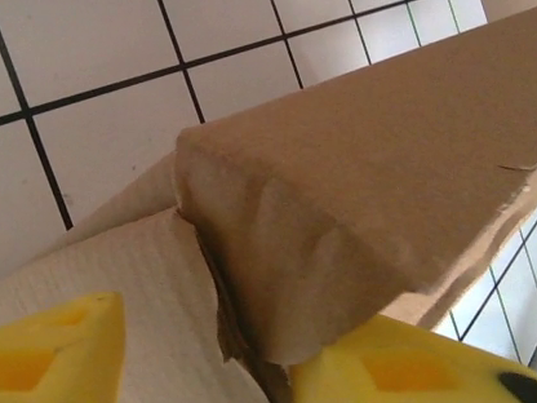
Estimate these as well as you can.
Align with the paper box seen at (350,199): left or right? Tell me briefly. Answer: Right for the paper box seen at (350,199).
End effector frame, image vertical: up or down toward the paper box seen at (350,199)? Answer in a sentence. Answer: It's up.
